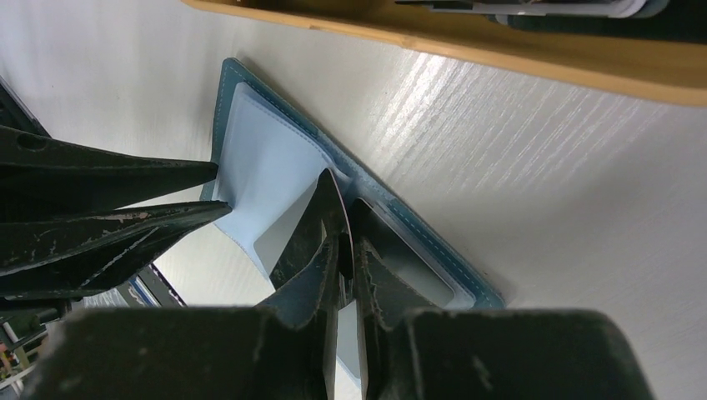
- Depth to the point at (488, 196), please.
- 0.120 m.
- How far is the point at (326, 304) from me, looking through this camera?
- 0.084 m.
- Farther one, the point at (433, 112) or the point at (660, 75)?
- The point at (433, 112).
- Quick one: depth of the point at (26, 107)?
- 0.402 m.
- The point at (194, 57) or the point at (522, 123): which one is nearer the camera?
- The point at (522, 123).
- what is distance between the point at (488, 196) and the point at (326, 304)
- 0.068 m.
